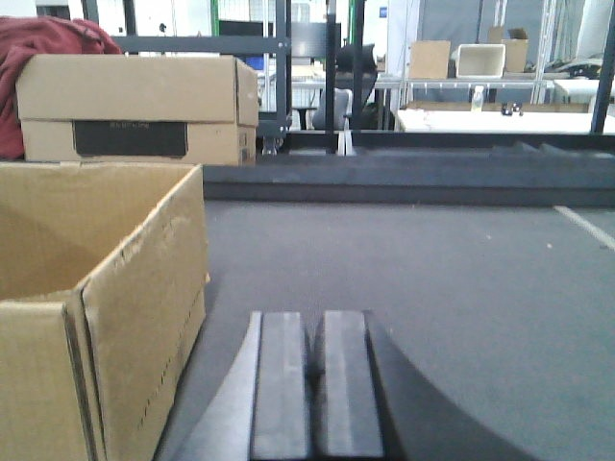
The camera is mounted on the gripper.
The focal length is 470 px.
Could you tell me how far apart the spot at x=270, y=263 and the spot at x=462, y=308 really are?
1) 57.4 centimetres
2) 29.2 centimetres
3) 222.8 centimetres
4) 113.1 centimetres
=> 2
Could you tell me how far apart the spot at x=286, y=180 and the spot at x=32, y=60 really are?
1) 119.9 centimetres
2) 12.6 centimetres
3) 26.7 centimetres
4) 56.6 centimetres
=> 4
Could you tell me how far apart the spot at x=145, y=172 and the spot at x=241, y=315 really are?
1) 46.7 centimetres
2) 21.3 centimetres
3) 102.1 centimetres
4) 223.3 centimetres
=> 2
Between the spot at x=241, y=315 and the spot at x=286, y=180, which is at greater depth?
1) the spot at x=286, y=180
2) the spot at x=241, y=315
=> 1
